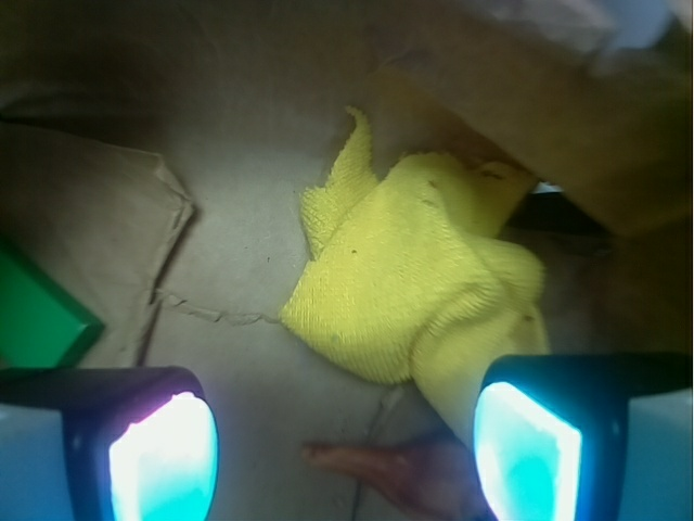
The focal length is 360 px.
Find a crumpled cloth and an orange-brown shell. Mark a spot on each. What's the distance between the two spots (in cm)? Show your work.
Crumpled cloth: pixel (418, 282), depth ≈ 11.6 cm
Orange-brown shell: pixel (401, 472), depth ≈ 13.5 cm
Offset across the image ≈ 7.4 cm
Depth offset = 13.5 − 11.6 = 1.9 cm
Total distance = √(offset across the image² + depth offset²) = √(7.4² + 1.9²) = 7.6 cm
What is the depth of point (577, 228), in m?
0.137
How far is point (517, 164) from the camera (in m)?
0.143
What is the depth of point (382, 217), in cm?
13.2
